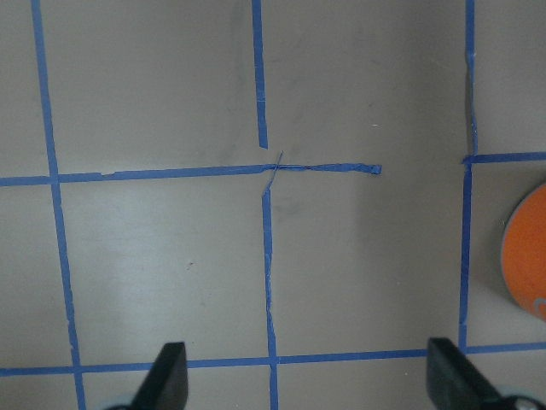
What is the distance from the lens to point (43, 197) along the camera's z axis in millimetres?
461

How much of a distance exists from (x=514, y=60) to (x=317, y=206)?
27.7 centimetres

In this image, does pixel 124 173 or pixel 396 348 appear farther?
pixel 396 348

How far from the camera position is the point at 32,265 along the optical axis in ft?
1.550

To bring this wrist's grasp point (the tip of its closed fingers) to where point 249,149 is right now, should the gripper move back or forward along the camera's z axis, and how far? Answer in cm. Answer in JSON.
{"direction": "forward", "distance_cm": 29.6}

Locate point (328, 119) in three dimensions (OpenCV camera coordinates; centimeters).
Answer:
(6.2, -10.0, 45.3)

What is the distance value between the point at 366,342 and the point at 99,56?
0.459 meters

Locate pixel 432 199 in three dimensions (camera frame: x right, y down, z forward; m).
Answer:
(0.187, -0.008, 0.468)

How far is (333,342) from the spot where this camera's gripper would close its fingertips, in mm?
354

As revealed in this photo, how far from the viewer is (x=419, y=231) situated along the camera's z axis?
473 millimetres

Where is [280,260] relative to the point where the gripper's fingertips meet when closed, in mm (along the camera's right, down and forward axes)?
(-5, 8, 315)

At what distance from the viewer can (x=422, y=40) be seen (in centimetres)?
44.2

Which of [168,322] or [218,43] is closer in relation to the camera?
[218,43]

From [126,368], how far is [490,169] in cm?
50.2

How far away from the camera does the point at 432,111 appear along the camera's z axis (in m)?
0.453

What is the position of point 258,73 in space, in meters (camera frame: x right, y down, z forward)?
(-0.017, -0.149, 0.445)

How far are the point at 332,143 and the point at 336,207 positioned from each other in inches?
2.95

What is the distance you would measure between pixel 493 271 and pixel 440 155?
0.157 meters

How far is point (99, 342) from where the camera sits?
48.8 cm

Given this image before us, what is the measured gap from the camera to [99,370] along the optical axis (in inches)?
19.41

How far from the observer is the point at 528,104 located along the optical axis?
0.453 metres

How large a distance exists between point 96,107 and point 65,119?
39 mm

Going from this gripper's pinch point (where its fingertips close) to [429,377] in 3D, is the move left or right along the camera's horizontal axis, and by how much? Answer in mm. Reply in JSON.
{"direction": "right", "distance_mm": 44}

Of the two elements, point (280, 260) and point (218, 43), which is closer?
point (218, 43)

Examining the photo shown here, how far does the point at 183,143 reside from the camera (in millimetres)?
455
